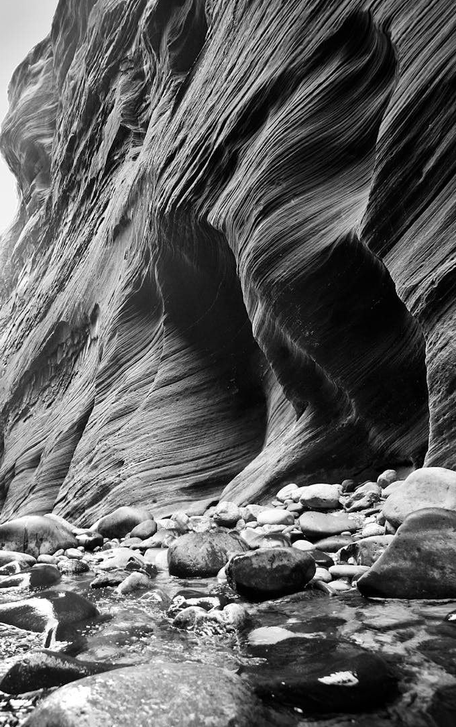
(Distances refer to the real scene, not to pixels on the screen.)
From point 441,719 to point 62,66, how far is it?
26.7 metres

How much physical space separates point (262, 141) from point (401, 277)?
3.76m

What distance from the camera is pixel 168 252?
963 cm

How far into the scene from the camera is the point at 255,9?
26.9 feet

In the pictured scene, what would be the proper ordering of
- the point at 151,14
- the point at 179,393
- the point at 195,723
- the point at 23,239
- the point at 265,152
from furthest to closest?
the point at 23,239, the point at 151,14, the point at 179,393, the point at 265,152, the point at 195,723

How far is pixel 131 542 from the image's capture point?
5.47m

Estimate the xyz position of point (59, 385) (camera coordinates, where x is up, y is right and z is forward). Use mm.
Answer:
(-685, -5330, 15781)

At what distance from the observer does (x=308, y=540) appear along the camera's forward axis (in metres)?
4.03

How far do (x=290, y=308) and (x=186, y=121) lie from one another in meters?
5.28

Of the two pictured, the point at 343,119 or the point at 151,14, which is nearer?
the point at 343,119

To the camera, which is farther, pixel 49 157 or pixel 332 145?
pixel 49 157

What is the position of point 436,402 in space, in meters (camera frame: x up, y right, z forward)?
(-0.33, 1.79, 4.25)

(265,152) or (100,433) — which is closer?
(265,152)

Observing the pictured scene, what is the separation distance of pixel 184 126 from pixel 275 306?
5095mm

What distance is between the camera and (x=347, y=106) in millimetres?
6452

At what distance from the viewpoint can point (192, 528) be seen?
580cm

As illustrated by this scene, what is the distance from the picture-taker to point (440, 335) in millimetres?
4322

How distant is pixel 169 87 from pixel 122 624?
11494 mm

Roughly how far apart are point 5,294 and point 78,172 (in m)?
12.7

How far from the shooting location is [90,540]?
19.4 ft

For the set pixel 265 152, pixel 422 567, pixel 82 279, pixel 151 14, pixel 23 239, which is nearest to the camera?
pixel 422 567

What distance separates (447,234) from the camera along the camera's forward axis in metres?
4.48

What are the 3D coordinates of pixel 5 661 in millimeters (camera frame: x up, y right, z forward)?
(-1347, -1008, 2278)
